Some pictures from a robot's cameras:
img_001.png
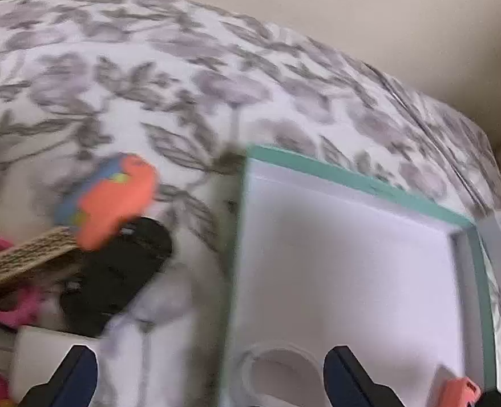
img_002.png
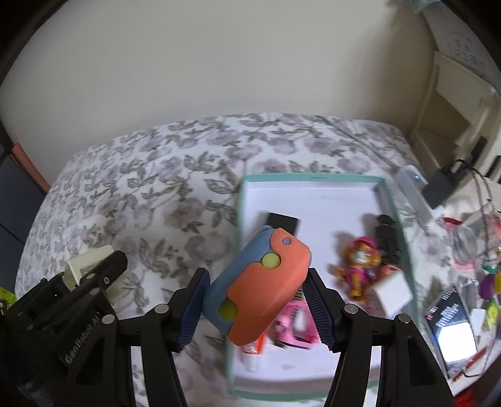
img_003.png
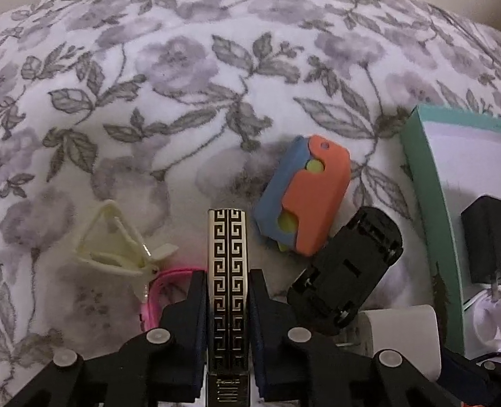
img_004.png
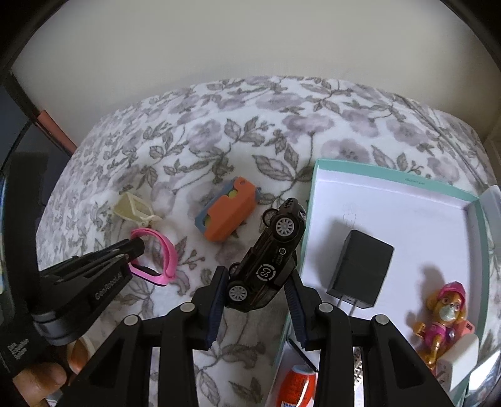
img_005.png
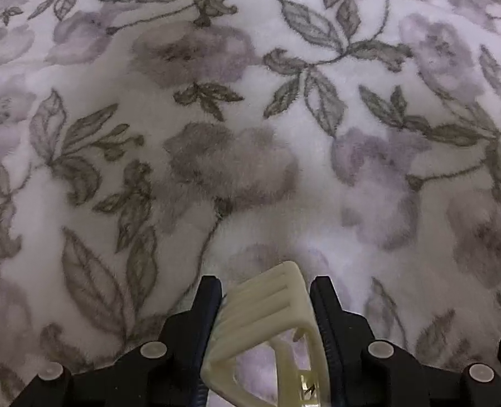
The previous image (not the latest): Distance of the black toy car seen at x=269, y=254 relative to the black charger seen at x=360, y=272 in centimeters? about 7.6 cm
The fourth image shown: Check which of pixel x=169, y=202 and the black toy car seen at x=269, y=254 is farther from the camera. pixel x=169, y=202
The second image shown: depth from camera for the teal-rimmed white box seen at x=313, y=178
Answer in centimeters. about 28.2 cm
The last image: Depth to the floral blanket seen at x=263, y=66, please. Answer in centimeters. about 18.4 cm
